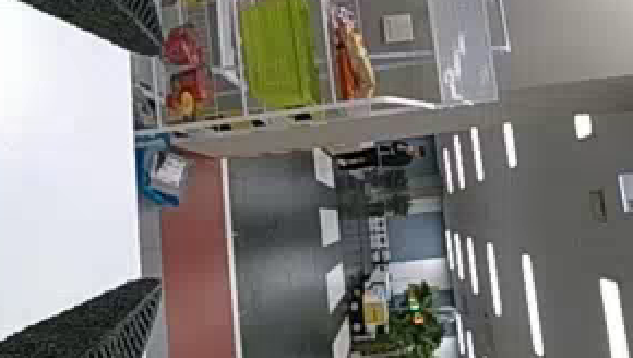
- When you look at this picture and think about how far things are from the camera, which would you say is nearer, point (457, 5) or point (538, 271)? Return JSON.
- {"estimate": "point (457, 5)"}
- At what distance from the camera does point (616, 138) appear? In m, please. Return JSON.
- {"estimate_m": 3.26}
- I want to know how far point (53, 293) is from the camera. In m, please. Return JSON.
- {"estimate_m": 0.37}
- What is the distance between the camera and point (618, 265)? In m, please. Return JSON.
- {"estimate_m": 3.47}
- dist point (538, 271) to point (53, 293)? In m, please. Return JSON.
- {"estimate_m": 6.09}
